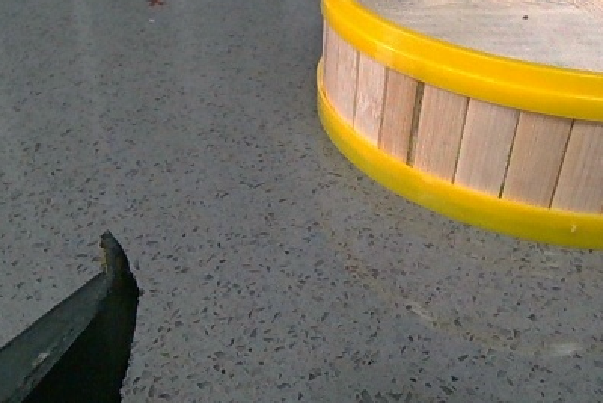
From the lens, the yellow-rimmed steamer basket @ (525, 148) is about 0.208 meters away.
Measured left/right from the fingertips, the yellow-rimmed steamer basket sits 0.060 meters right.
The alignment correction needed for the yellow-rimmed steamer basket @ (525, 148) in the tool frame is 0.060 meters right and 0.032 meters down.
